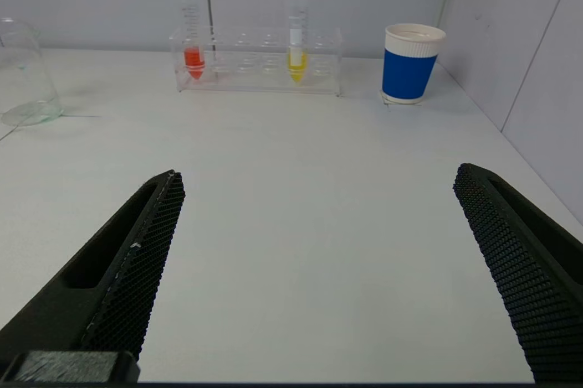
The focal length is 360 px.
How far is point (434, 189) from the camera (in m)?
0.356
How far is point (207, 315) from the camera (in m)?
0.241
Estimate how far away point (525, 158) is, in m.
0.404
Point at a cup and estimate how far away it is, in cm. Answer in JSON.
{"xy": [408, 78], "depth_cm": 47.9}
